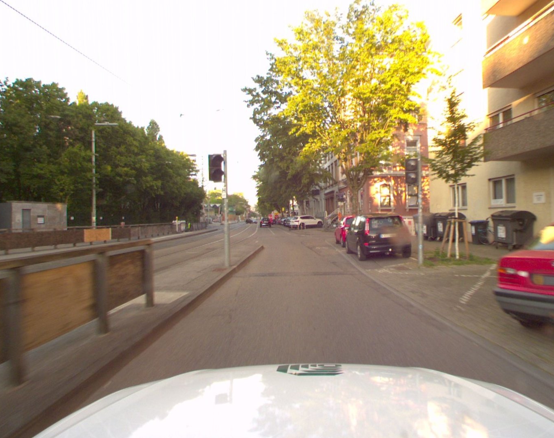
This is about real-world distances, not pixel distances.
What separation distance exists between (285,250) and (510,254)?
45.1 ft

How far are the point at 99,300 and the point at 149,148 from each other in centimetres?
4941

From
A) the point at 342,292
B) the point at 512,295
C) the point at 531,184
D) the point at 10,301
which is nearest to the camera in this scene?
the point at 10,301

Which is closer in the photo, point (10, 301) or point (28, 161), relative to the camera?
point (10, 301)

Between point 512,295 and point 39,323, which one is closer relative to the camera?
point 39,323

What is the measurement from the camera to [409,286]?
26.5 feet

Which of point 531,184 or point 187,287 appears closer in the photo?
point 187,287

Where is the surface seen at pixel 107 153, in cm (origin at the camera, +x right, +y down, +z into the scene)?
(-1857, -716, 4502)

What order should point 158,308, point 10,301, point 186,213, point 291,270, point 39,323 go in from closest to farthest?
1. point 10,301
2. point 39,323
3. point 158,308
4. point 291,270
5. point 186,213

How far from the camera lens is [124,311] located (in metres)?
6.07

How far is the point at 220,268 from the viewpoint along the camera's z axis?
10.8 metres

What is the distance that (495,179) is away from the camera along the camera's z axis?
54.0 feet

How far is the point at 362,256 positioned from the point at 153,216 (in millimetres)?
52512

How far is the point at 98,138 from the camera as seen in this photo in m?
43.9

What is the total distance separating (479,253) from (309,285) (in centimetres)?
798

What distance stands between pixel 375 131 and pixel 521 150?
12505 millimetres

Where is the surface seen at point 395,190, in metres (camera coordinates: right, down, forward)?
(10.54, -2.46, 34.35)

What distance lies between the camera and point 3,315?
344 cm

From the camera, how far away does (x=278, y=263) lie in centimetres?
1300

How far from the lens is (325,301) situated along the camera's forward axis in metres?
7.02

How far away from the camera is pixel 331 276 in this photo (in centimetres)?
1003

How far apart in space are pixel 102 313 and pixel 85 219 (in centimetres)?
4312

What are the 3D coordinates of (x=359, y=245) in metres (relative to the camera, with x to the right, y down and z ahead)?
(2.83, 0.88, 13.31)
